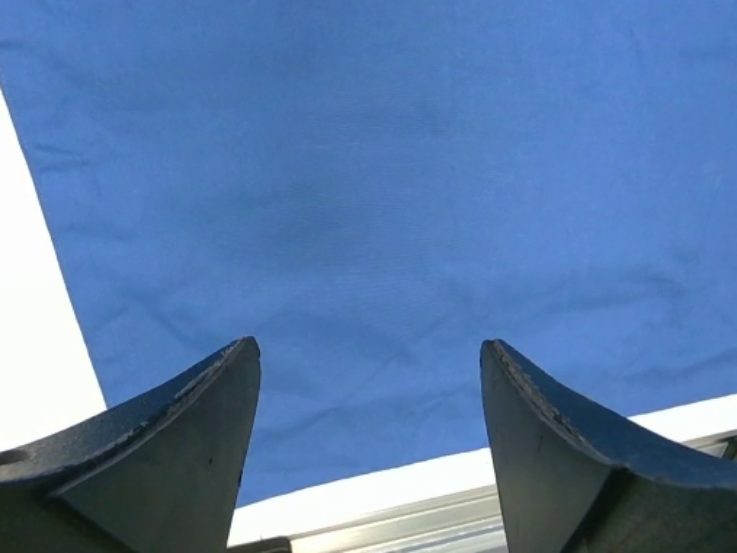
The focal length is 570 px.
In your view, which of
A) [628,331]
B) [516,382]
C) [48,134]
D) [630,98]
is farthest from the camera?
[628,331]

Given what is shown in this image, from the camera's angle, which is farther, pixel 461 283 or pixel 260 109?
pixel 461 283

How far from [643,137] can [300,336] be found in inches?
8.63

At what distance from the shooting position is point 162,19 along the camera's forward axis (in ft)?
0.738

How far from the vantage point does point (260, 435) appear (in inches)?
13.76

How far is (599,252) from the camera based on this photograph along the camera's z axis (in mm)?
342

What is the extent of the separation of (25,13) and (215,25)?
0.220 feet

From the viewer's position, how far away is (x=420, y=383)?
0.361 metres

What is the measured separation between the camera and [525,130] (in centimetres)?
28.9

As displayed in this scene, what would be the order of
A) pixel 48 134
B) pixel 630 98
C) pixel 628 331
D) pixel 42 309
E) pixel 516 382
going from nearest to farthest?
pixel 516 382 < pixel 48 134 < pixel 42 309 < pixel 630 98 < pixel 628 331

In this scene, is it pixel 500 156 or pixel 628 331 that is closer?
pixel 500 156

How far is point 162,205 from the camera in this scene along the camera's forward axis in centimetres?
26.1

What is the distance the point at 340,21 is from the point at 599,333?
262mm

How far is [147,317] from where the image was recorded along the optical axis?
11.33 inches

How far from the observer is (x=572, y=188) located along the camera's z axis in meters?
0.314

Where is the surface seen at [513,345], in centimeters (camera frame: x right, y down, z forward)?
(9.3, 4.4, 36.3)

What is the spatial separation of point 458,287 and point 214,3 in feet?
0.621

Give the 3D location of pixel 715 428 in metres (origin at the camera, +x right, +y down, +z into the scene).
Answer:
(0.311, 0.136, 0.494)

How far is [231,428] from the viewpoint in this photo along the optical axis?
123 mm

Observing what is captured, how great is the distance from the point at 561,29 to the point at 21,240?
0.868ft

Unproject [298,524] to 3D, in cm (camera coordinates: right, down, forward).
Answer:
(-5.1, 18.1, 41.5)

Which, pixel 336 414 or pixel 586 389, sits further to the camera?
pixel 586 389

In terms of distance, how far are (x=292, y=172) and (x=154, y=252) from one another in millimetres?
75
